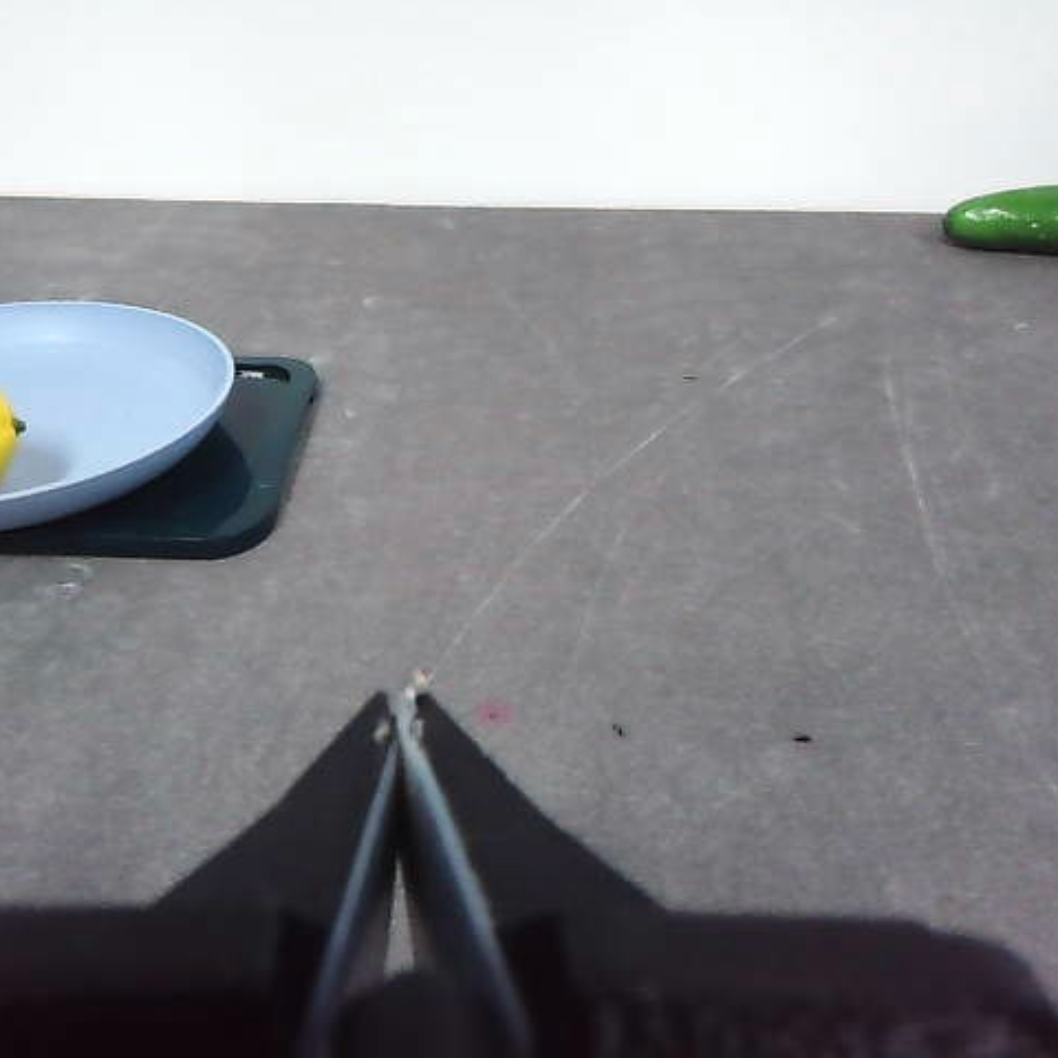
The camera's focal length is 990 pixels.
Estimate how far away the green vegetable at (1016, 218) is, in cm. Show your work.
Physical size: about 3.7 cm
Endpoints: (1016, 190), (1016, 250)
Size in the image = 250 - 190 = 60 px
Distance = focal length * physical size / size in the image = 990 * 3.7 / 60 = 61.0 cm
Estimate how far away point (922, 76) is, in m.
0.665
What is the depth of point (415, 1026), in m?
0.093
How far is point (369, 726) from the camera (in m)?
0.116
